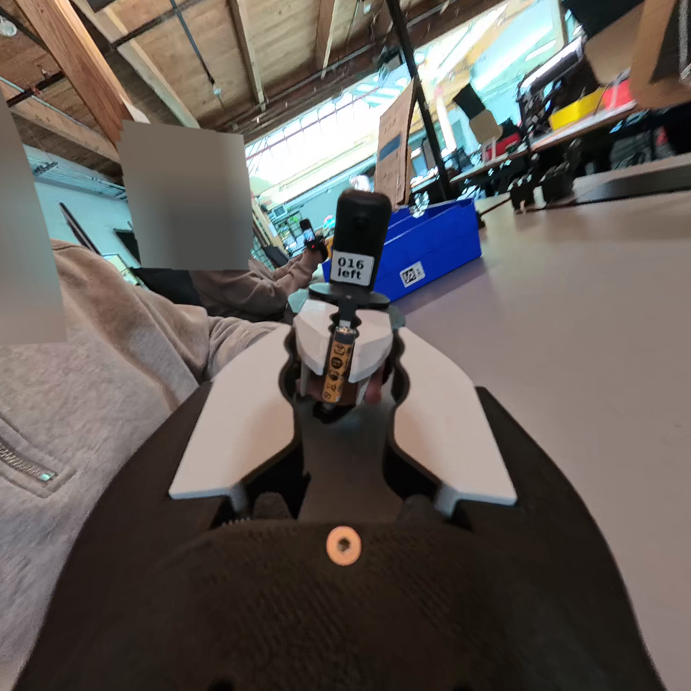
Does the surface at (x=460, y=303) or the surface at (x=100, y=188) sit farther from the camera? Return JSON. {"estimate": "surface at (x=100, y=188)"}
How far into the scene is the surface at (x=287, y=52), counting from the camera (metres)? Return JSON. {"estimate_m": 4.58}
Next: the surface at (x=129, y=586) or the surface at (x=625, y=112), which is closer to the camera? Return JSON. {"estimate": "surface at (x=129, y=586)"}
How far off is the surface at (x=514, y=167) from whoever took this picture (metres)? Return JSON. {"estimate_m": 2.22}
